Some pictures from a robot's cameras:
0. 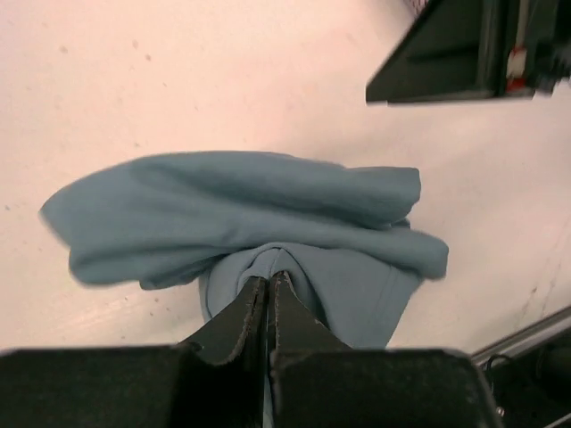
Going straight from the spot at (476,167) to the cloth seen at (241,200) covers 353 mm.
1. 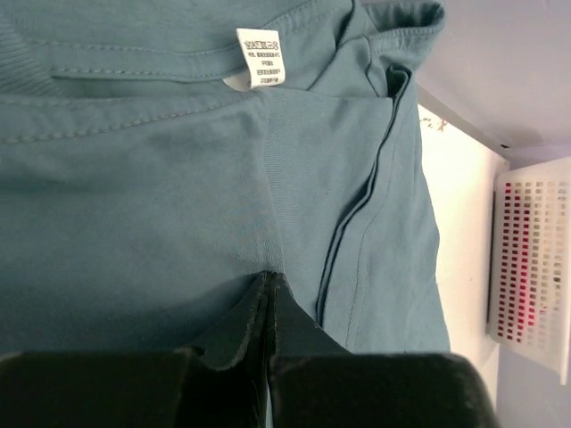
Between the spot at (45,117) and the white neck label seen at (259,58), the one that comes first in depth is the spot at (45,117).
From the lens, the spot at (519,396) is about 728 mm away.
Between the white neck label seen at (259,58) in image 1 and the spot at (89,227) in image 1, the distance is 90 mm.
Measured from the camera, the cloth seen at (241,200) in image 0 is 211 mm away.
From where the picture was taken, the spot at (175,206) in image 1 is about 114 mm away.
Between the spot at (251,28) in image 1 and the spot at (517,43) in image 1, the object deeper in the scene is the spot at (517,43) in image 1.
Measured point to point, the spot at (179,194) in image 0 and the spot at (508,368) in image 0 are 386 mm apart.
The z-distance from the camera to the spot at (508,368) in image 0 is 371 mm.
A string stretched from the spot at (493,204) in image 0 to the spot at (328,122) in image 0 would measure 229 mm.
